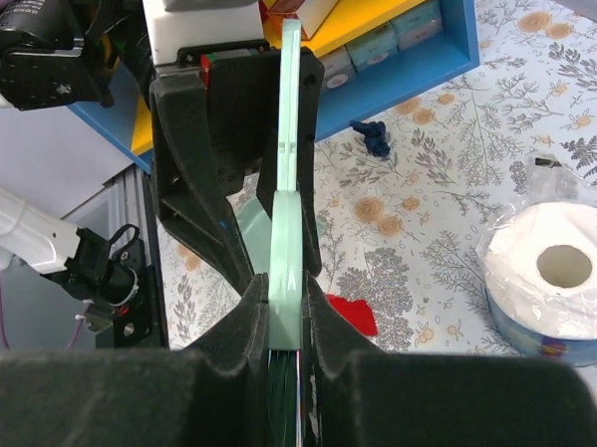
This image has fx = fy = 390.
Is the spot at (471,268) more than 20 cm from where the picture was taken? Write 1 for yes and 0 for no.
1
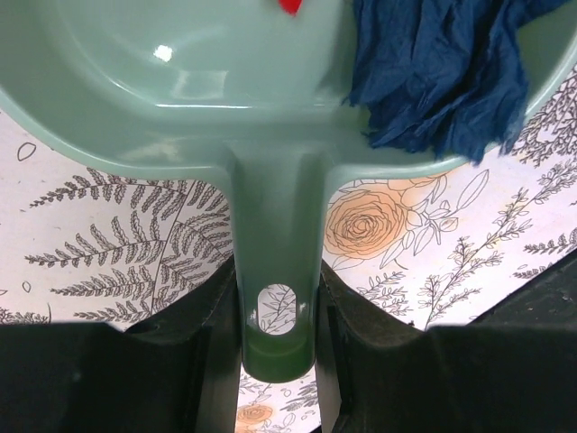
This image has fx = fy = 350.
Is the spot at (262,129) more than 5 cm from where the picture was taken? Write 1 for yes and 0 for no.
1
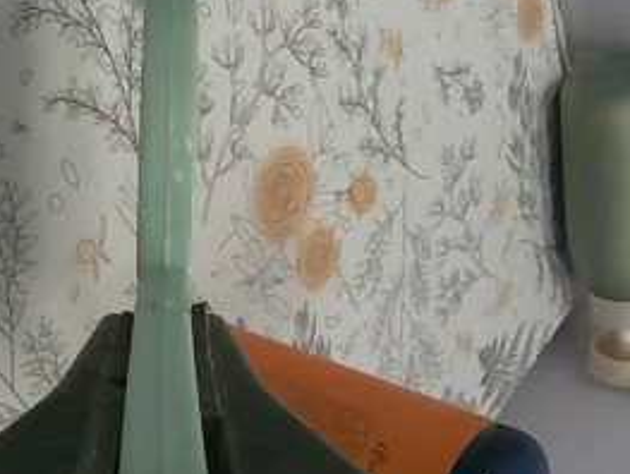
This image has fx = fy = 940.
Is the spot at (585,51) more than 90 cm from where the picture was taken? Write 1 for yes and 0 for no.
0
